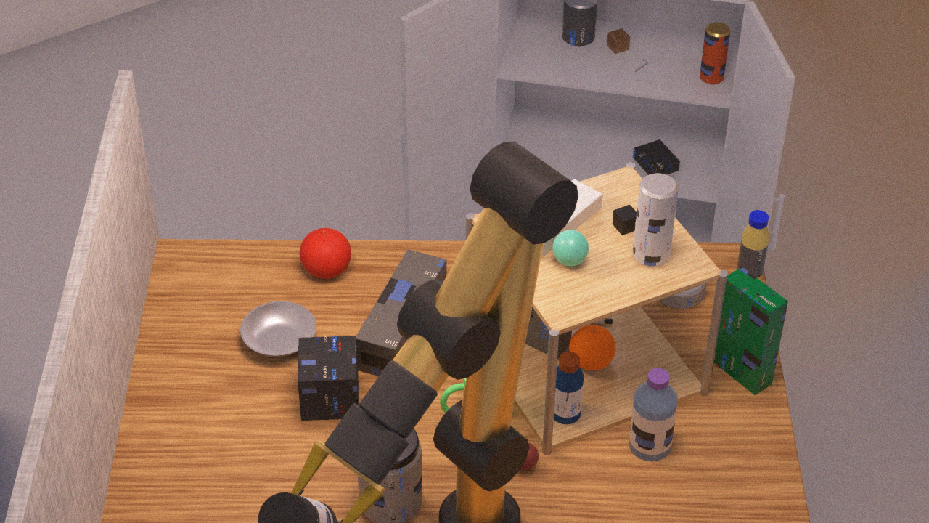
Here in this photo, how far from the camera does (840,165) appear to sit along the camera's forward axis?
431.2 centimetres

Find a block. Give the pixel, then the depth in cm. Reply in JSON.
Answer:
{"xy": [624, 219], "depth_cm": 238.5}

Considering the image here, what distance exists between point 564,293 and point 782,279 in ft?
5.902

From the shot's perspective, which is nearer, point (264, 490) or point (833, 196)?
point (264, 490)

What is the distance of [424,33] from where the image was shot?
11.247 feet

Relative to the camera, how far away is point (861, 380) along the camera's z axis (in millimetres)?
3766

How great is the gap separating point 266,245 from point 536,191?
94.1cm

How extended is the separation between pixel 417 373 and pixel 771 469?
0.663 m

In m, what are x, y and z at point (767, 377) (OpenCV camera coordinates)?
(0.453, 0.173, 2.505)

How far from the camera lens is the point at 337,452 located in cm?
200.5

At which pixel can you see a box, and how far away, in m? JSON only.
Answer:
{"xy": [327, 376], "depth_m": 2.420}

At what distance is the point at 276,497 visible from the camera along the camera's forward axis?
6.280 feet

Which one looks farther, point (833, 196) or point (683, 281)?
point (833, 196)

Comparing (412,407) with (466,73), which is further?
(466,73)

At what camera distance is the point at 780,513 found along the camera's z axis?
2353mm

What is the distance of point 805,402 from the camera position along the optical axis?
3.719 metres

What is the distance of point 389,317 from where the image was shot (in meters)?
2.529

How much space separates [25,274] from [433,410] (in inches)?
71.79

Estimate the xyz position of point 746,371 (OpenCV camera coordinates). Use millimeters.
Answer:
(421, 164, 2502)
